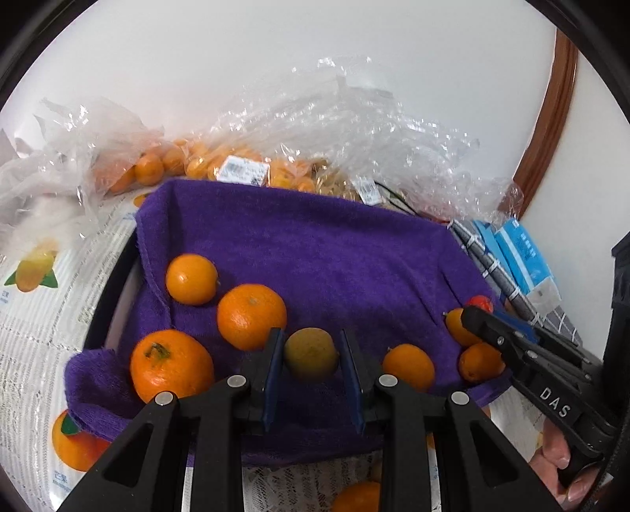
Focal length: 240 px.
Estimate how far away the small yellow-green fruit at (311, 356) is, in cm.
11.1
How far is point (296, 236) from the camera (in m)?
0.227
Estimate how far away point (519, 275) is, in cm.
26.1
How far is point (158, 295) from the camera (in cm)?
13.0
